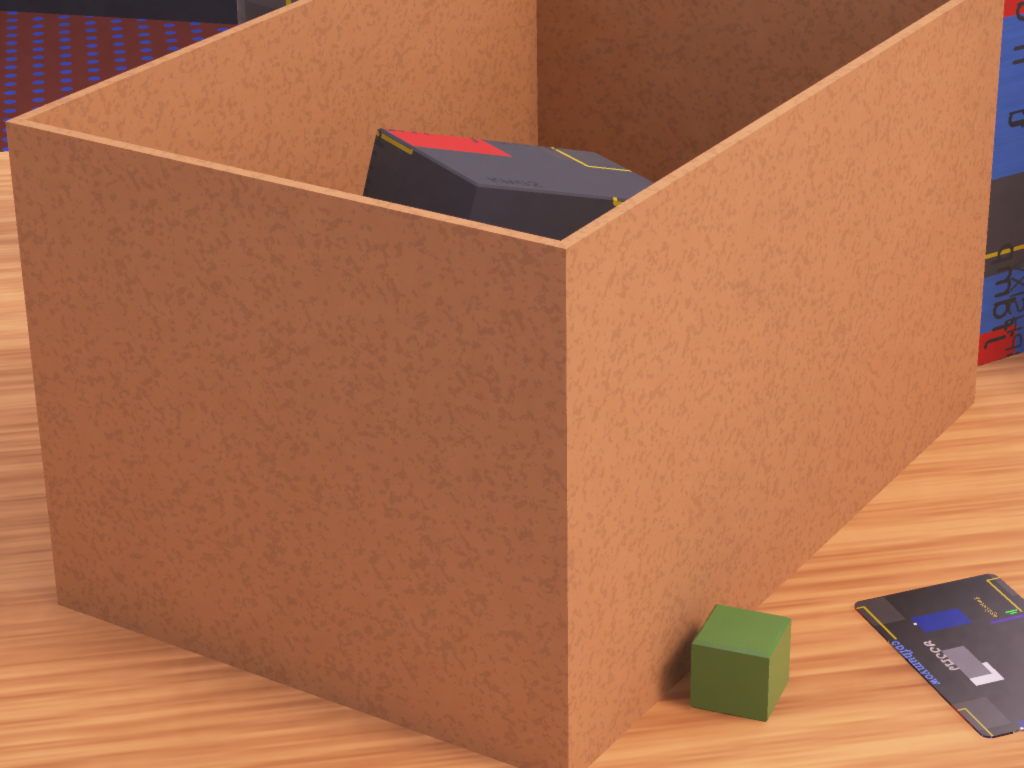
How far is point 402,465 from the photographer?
0.71 m

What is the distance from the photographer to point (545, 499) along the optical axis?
681mm

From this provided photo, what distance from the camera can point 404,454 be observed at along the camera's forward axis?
2.310 feet

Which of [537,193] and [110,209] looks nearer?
[110,209]

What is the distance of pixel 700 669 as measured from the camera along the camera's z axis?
2.447 ft

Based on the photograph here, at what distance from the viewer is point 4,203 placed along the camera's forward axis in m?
1.15

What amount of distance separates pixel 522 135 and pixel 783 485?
24.9cm

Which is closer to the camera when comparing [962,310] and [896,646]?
[896,646]

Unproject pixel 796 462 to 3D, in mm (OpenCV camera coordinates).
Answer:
(94, 26, 808)

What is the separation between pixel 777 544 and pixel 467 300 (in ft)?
0.62

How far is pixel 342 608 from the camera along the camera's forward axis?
2.434 feet

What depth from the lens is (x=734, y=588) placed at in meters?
0.79

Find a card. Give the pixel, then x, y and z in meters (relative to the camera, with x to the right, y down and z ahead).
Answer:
[961,646], at (0.144, 0.084, 0.782)

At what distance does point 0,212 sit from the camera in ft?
3.75

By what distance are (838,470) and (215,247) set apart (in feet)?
0.81

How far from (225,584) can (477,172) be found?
0.15 m

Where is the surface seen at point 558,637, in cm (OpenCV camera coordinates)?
(1.3, 7.2, 69.8)

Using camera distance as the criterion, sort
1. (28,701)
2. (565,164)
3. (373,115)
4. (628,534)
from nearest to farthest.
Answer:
(628,534)
(28,701)
(565,164)
(373,115)
